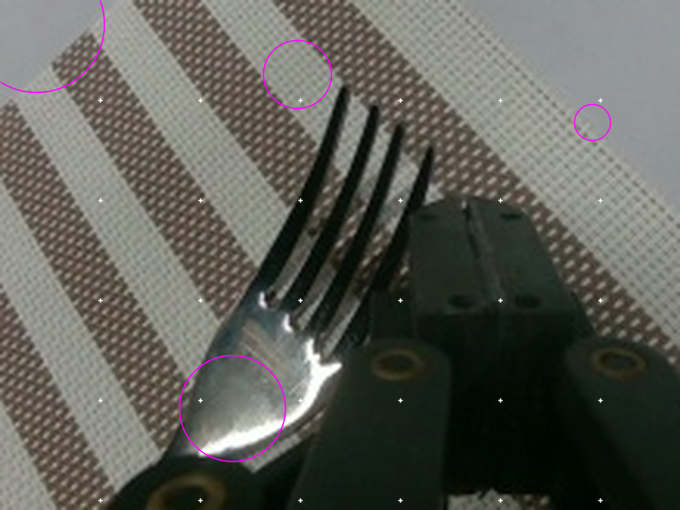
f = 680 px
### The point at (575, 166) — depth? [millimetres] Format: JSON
{"estimate_mm": 109}

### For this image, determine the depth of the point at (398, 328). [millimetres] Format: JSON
{"estimate_mm": 81}

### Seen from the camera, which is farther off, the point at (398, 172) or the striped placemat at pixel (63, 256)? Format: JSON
{"estimate": "striped placemat at pixel (63, 256)"}

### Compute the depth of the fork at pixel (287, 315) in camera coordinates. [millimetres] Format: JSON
{"estimate_mm": 121}

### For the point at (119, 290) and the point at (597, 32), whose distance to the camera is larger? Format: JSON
{"estimate": "point at (119, 290)"}

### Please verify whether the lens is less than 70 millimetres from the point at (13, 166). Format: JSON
{"estimate": false}

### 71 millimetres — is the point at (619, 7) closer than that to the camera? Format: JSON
{"estimate": false}

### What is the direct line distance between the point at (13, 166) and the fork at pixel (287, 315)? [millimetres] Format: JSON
{"estimate_mm": 72}

